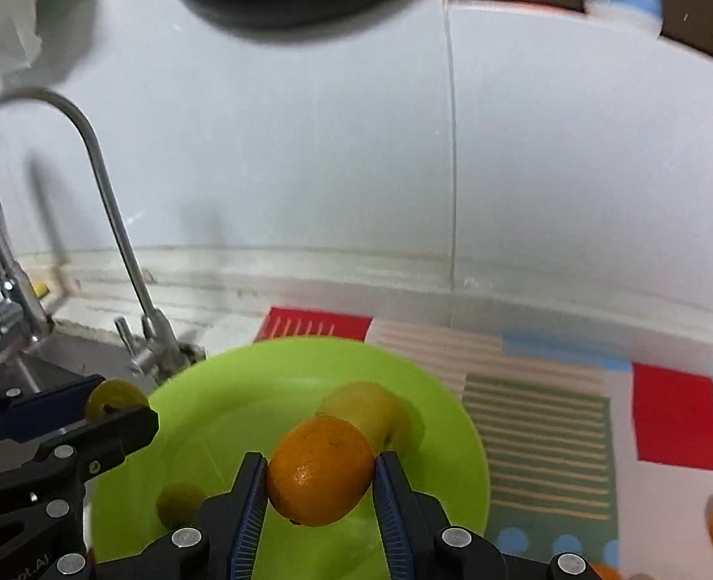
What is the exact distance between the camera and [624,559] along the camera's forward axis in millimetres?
133

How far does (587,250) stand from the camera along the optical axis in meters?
0.247

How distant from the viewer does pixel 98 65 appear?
279mm

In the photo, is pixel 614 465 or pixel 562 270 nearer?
pixel 614 465

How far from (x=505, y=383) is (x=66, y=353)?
44.6 cm

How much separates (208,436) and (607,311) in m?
0.293

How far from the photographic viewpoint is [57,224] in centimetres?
41.7

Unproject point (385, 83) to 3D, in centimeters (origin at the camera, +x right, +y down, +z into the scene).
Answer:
(2.1, -13.8, 23.8)

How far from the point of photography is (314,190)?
296 mm

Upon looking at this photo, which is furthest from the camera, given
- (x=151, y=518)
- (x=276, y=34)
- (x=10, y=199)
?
(x=10, y=199)

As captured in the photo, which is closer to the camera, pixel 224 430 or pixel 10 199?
pixel 224 430

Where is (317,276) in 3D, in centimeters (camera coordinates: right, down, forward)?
(-3.2, -1.1, 32.0)

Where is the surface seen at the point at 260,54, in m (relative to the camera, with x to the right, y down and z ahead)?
(-0.064, -0.176, 0.248)

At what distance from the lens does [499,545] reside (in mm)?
156

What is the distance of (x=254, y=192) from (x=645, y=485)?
35.1cm

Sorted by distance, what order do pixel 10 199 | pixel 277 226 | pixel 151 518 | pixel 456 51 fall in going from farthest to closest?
pixel 10 199 → pixel 277 226 → pixel 456 51 → pixel 151 518

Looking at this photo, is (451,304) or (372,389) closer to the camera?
(372,389)

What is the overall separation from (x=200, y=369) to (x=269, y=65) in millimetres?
227

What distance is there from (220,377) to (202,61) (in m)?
0.247

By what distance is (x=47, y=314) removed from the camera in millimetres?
408

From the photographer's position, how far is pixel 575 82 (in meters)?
0.195

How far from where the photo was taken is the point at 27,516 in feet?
0.208

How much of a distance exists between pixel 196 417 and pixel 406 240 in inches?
7.64
